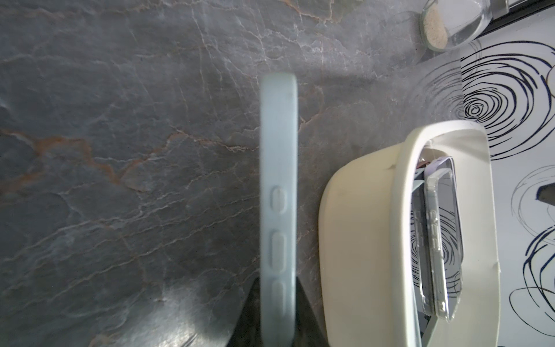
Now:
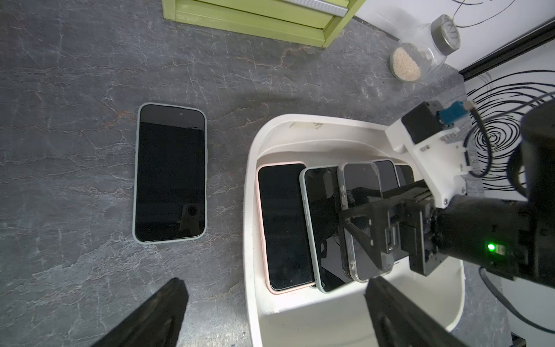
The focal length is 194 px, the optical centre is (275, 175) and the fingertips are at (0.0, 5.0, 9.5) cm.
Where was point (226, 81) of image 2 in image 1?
[264, 46]
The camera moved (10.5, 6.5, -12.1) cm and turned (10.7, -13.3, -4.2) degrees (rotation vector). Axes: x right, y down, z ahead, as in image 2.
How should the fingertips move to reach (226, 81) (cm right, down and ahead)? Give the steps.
In image 1: (264, 46)
Lens distortion: small
Corrected for the turn = (264, 46) rotated by (-10.7, 13.3, 4.2) degrees = (316, 92)
Disparity in x = 316 − 226 = 90 px
Pixels from centre = 316 − 275 = 41 px
Depth = (focal length × move right − pixels from centre × move ahead) / disparity = (194 × 10.5 − 41 × (-12.1)) / 90 = (2037 − (-496.1)) / 90 = 2533.1 / 90 = 28.1 cm
Right of the camera ≈ -7.1 cm
Down from the camera ≈ -12.9 cm
From the fingertips = (right, down, depth) − fingertips = (-7.1, -12.9, 28.1) − (0.0, 5.0, 9.5) = (-7.1, -17.9, 18.6) cm
Would the fingertips close on that exact spot? no
